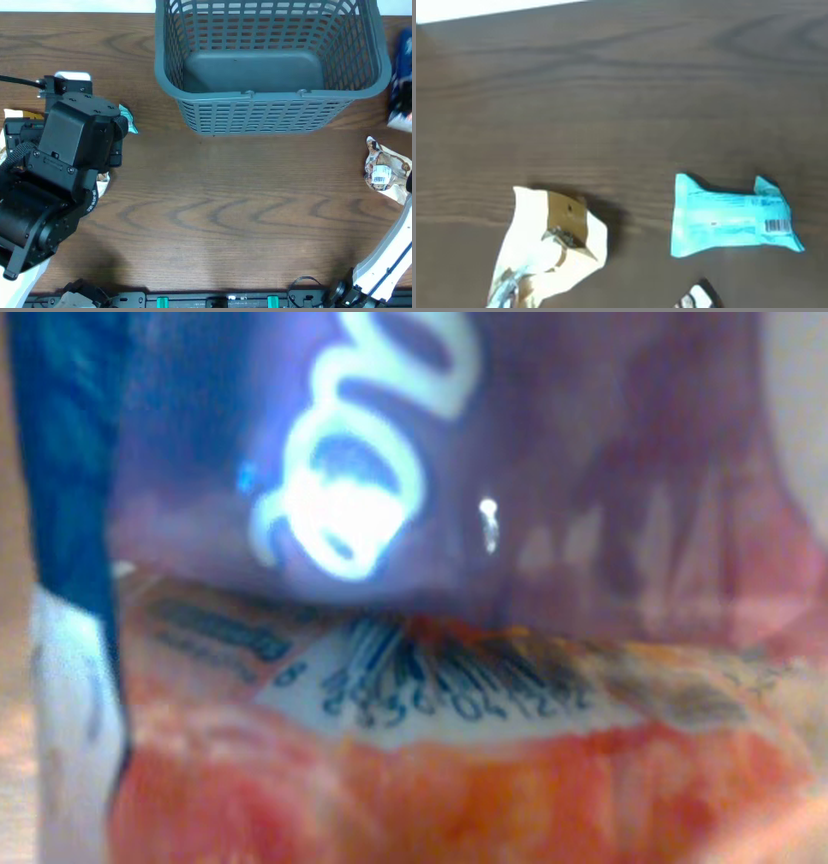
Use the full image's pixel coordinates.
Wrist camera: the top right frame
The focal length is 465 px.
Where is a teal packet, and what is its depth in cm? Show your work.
Location: (734, 217)
Edge pixels: (673, 216), (791, 216)
Apparent size = 791 - 673 = 118 px
Real size ≈ 11.3 cm
Distance = focal length × real size / apparent size = 465 × 11.3 / 118 = 44.5 cm
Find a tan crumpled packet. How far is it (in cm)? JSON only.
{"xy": [530, 277], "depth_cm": 48.0}
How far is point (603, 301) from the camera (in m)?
0.490
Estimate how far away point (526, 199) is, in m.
0.530
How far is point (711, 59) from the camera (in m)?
0.566
